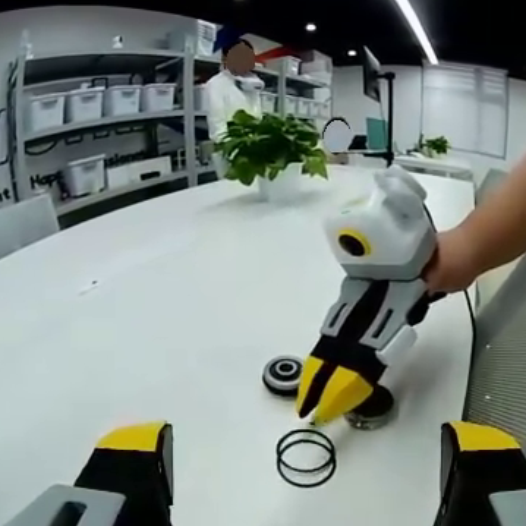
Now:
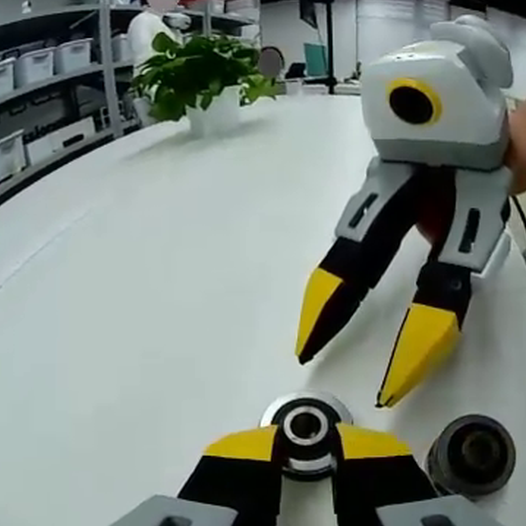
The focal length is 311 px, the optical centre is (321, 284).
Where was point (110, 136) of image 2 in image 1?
[185, 179]
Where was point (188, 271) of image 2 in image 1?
[245, 298]
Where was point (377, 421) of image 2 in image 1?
hidden
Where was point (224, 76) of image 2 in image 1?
[289, 154]
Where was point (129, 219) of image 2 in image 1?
[208, 259]
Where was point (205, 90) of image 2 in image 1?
[273, 164]
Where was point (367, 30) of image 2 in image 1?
[430, 100]
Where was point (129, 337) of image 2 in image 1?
[204, 325]
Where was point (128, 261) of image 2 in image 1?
[206, 286]
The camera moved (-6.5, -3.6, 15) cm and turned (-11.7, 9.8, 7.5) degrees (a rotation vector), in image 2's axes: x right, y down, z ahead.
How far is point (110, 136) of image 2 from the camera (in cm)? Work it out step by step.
Match in image 1: (185, 179)
Lens distortion: too large to triangulate
Depth: about 183.6 cm
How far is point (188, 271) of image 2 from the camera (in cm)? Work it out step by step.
Match in image 1: (245, 298)
Lens distortion: too large to triangulate
Depth: about 24.4 cm
